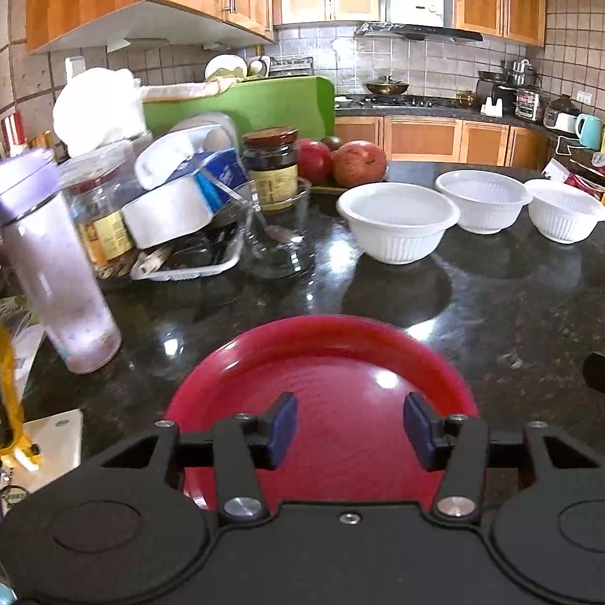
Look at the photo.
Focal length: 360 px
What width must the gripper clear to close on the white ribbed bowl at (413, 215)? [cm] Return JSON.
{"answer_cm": 9.7}
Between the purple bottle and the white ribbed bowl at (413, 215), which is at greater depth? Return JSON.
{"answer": "white ribbed bowl"}
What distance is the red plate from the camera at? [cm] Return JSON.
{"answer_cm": 25.4}
